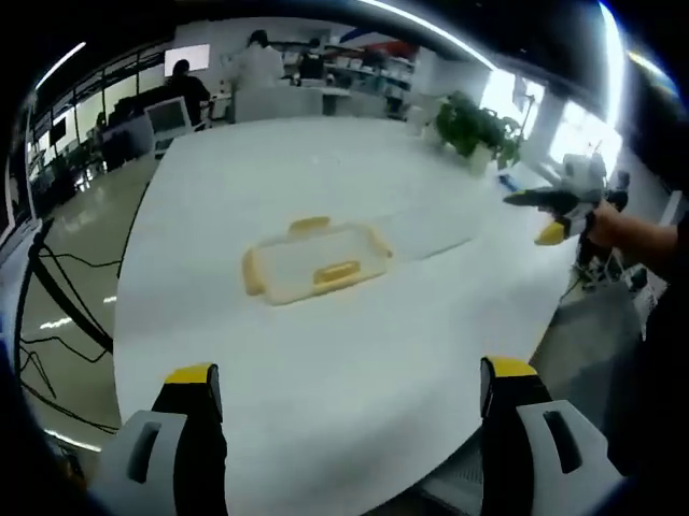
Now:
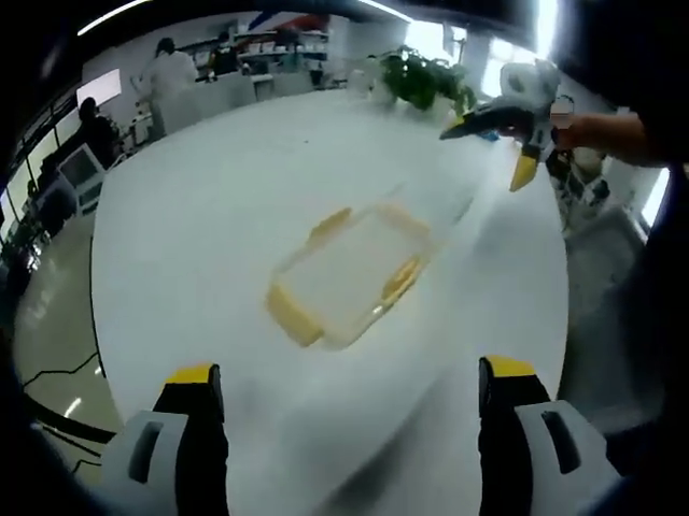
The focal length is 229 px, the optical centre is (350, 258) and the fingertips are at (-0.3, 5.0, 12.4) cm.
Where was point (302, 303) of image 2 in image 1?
[263, 269]
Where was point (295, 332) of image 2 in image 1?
[248, 285]
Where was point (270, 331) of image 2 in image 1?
[233, 279]
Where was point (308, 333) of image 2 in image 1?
[254, 288]
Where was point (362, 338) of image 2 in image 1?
[290, 305]
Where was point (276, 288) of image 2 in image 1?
[252, 255]
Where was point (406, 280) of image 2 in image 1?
[341, 277]
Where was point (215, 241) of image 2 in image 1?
[232, 214]
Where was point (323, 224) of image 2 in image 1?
[304, 221]
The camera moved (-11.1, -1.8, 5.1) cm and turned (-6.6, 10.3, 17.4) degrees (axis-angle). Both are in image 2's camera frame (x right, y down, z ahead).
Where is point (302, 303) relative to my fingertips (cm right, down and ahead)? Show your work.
Same point in image 1: (263, 269)
Lens distortion: small
With the camera's turn undone = (263, 269) rotated by (6.6, -10.3, -17.4) degrees = (217, 277)
Shift in x = 217 - 302 = -85 px
Pixels from centre = 217 - 350 = -133 px
Depth = (focal length * move right - pixels from centre * move ahead) / shift = (229 * (-11.1) - (-133) * 5.1) / (-85) = (-2541.9 - (-678.3)) / (-85) = -1863.6 / (-85) = 21.9 cm
Right of the camera ~ -4.8 cm
Down from the camera ~ 4.5 cm
From the fingertips = (right, down, depth) - fingertips = (-4.8, 4.5, 21.9) - (-0.3, 5.0, 12.4) = (-4.5, -0.5, 9.5) cm
Is that point where the fingertips would close? no
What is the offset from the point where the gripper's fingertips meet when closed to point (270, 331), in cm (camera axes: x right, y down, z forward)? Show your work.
Same point in image 1: (233, 279)
Lens distortion: too large to triangulate
Depth by eye ~ 19.0 cm
Right of the camera ~ -7.2 cm
Down from the camera ~ 6.6 cm
From the fingertips = (right, down, depth) - fingertips = (-7.2, 6.6, 19.0) - (-0.3, 5.0, 12.4) = (-6.9, 1.6, 6.6) cm
Is that point where the fingertips would close? no
